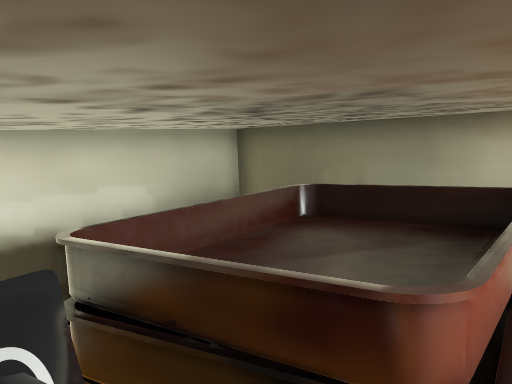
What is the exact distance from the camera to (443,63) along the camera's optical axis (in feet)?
0.51

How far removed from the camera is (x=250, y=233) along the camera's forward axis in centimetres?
55.8

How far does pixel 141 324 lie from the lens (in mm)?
417

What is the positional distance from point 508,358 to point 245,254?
26.7cm

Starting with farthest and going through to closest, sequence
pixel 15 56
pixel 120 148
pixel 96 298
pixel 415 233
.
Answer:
1. pixel 120 148
2. pixel 415 233
3. pixel 96 298
4. pixel 15 56

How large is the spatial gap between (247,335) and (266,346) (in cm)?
1.3

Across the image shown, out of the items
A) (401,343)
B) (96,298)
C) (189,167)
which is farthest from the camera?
(189,167)

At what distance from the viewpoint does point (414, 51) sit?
13.1cm

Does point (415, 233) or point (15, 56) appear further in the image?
point (415, 233)

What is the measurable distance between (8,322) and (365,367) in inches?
5.83

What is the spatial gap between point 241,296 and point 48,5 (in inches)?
7.63

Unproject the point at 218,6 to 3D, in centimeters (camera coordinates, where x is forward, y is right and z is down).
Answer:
(7.9, -0.7, -3.2)

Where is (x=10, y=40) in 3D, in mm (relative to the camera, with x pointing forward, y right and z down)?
(97, -52, -32)

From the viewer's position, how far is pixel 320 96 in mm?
259

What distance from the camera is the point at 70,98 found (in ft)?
0.69

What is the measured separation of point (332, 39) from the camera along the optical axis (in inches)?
4.34

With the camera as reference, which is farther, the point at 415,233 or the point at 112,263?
the point at 415,233

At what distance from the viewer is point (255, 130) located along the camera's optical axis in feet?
2.58

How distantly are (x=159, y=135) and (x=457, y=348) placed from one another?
535mm

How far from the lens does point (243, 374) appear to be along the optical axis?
0.25 metres

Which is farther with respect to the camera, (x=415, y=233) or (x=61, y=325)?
(x=415, y=233)

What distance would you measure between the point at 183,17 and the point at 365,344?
170 millimetres

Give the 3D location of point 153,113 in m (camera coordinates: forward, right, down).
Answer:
(0.334, -0.075, -0.058)
